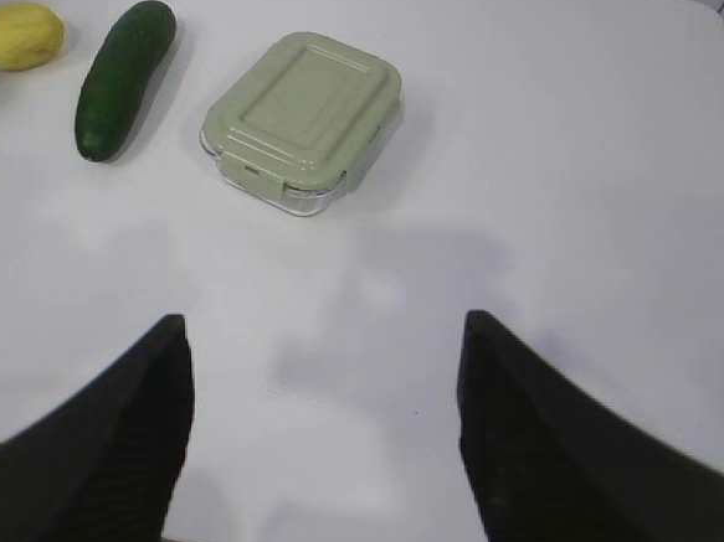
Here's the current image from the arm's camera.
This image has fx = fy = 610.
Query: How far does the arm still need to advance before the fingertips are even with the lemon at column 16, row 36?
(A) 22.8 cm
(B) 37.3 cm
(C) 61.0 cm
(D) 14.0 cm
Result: B
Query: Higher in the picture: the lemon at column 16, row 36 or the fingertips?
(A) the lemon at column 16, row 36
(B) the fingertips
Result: A
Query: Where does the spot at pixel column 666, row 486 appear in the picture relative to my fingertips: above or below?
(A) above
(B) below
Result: B
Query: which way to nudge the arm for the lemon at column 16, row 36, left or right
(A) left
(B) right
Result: A
